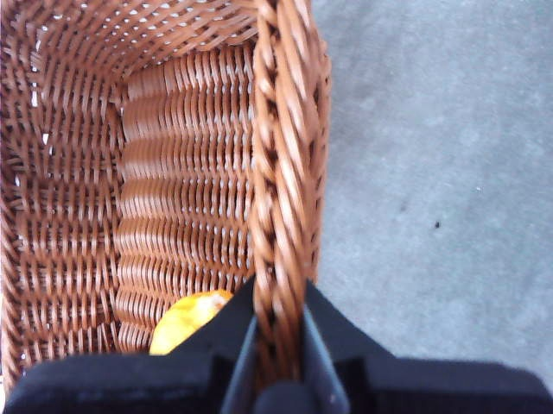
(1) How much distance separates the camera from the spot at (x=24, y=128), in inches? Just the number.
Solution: 8.7
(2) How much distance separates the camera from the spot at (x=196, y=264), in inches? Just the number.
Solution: 8.1
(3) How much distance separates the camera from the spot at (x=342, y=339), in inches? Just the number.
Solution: 3.4
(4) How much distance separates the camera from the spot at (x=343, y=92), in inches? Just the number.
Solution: 11.9
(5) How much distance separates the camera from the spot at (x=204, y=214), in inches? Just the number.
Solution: 8.1
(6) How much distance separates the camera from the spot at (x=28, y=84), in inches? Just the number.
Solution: 8.7
